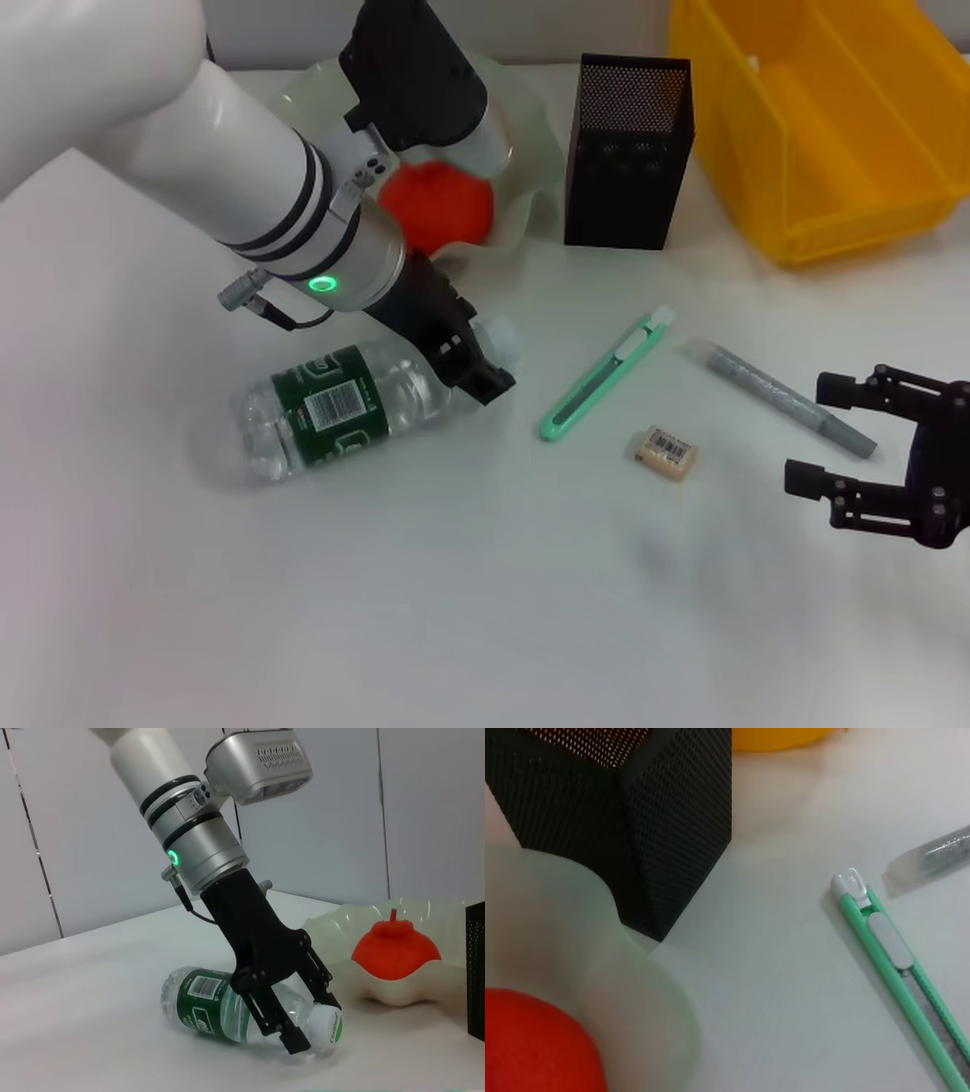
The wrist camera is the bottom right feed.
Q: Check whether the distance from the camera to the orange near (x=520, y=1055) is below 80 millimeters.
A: no
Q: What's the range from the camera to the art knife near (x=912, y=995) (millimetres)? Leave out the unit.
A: 233
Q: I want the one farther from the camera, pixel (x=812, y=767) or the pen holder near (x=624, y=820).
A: pixel (x=812, y=767)
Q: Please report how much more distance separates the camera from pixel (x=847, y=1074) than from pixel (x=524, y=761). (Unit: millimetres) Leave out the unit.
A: 46
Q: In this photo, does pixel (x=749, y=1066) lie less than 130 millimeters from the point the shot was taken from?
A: no
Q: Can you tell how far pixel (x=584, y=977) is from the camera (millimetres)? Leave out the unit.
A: 206
